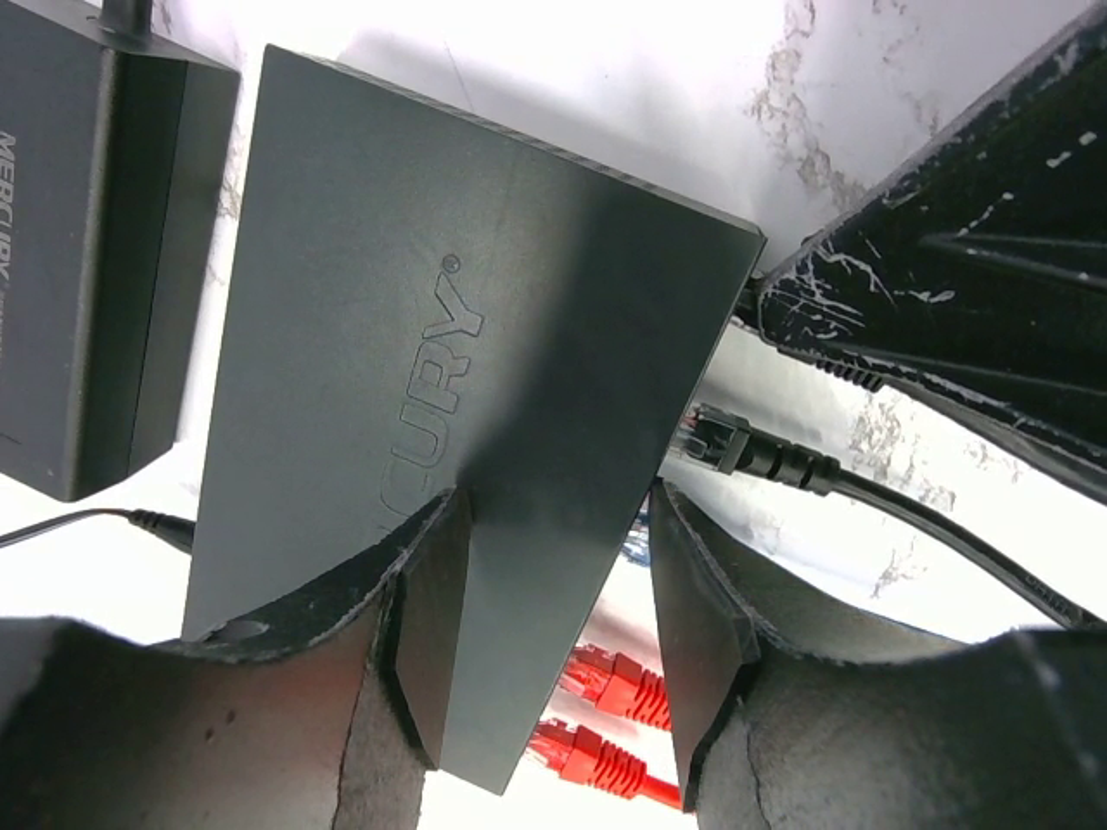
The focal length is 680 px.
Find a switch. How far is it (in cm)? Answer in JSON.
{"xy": [346, 312], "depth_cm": 14.0}
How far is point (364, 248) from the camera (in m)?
0.135
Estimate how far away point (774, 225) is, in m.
0.141
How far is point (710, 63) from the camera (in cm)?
13.3
